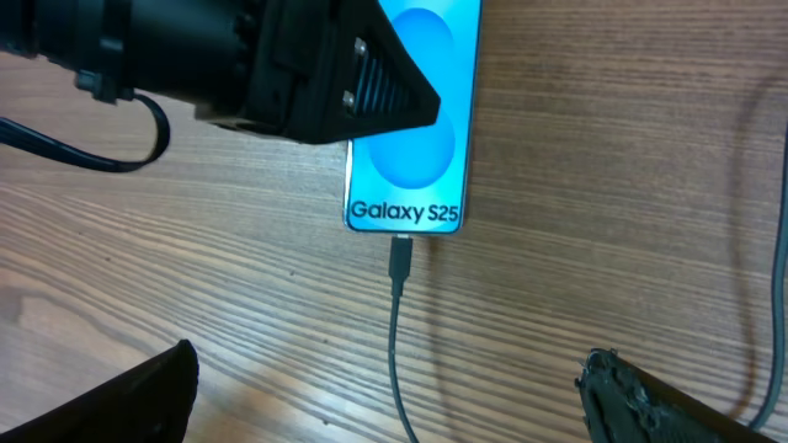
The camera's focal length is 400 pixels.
gripper pushed 10 centimetres where it points... still short of the phone at [406, 180]?
(1) No
(2) Yes
2
How far sideways must you move the gripper to be aligned with the phone at [406, 180]?
0.9 centimetres to the right
